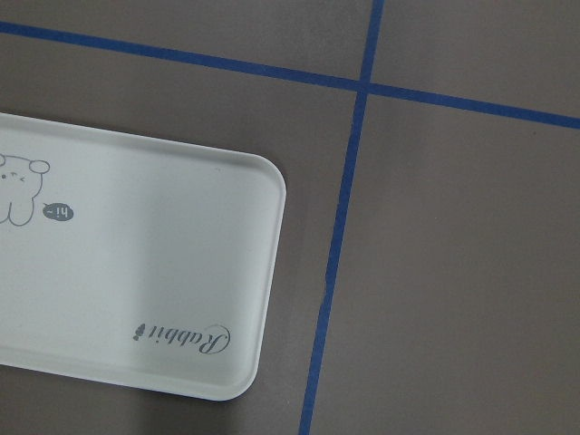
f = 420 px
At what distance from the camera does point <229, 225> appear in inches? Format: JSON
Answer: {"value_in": 15}
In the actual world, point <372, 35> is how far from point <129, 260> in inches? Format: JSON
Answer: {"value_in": 12}
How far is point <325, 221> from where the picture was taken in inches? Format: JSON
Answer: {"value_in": 15}
